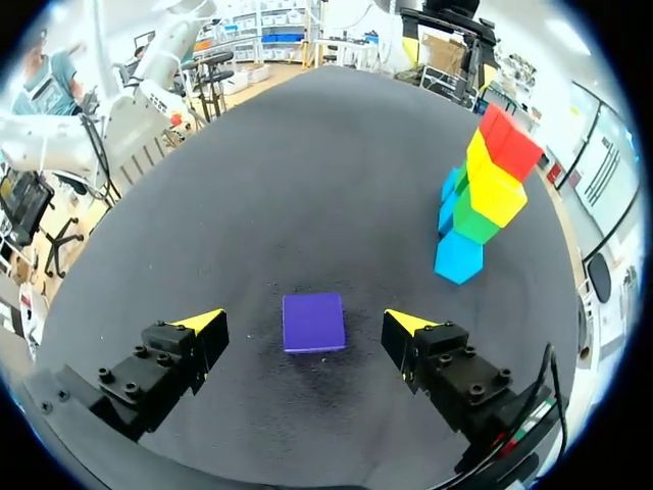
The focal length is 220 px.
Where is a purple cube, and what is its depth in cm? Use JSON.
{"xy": [313, 324], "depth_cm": 9.9}
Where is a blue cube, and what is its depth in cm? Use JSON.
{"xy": [459, 255], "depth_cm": 13.3}
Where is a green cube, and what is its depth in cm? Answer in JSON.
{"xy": [472, 225], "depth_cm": 11.9}
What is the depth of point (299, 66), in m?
3.038
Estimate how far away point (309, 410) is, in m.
0.096
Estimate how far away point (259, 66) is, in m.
2.418
